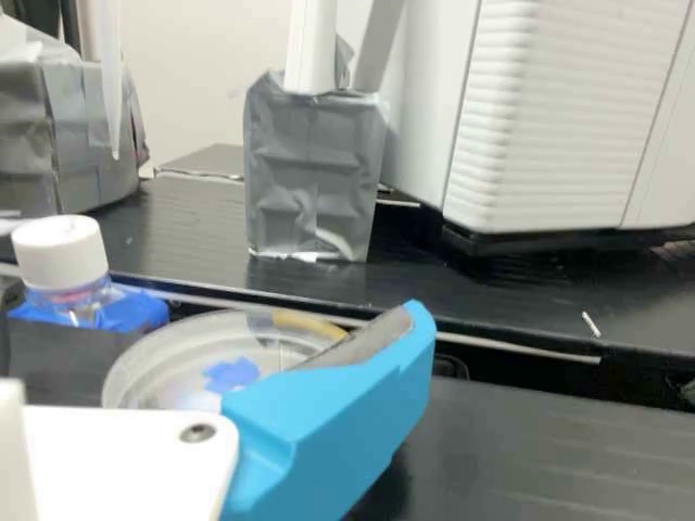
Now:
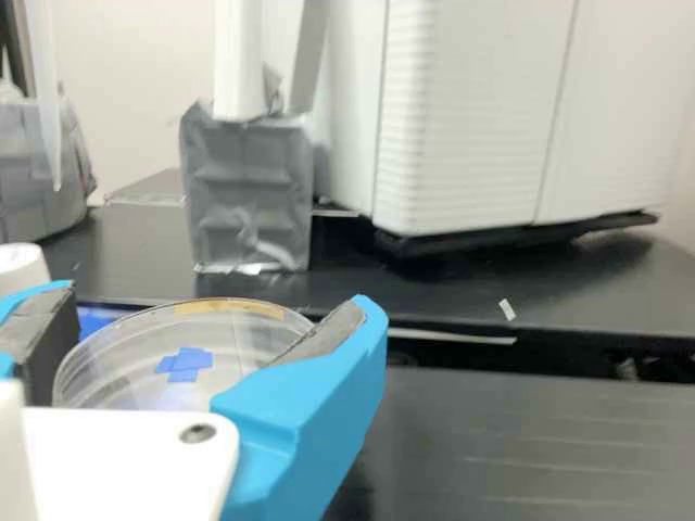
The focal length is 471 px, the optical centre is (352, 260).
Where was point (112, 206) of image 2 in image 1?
[163, 179]
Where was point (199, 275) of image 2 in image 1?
[253, 258]
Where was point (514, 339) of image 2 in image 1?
[599, 358]
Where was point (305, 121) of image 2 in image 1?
[379, 99]
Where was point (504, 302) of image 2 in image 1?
[587, 313]
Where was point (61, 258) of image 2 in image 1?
[113, 231]
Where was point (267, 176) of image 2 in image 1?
[333, 158]
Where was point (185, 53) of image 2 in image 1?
[240, 26]
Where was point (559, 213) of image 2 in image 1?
[648, 218]
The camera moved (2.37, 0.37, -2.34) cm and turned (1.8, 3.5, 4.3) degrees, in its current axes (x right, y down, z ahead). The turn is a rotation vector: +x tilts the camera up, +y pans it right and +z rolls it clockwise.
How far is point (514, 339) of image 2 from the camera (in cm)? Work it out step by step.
In image 1: (599, 358)
Lens distortion: small
Corrected for the turn = (599, 358) rotated by (-1.8, -3.5, -4.3) degrees = (572, 353)
Parallax in x = 572 - 514 = 58 px
Pixels from centre = 572 - 352 = 220 px
Depth = (focal length * move right - pixels from centre * move ahead) / parallax = (471 * 2.37 - 220 * (-2.34)) / 58 = (1116.27 - (-514.8)) / 58 = 1631.07 / 58 = 28.1 cm
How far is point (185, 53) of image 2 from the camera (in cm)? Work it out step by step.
In image 1: (240, 26)
Lens distortion: small
Corrected for the turn = (240, 26) rotated by (-1.8, -3.5, -4.3) degrees = (194, 50)
Parallax in x = 194 - 185 = 9 px, too small to triangulate
Estimated depth ≈ 87.1 cm
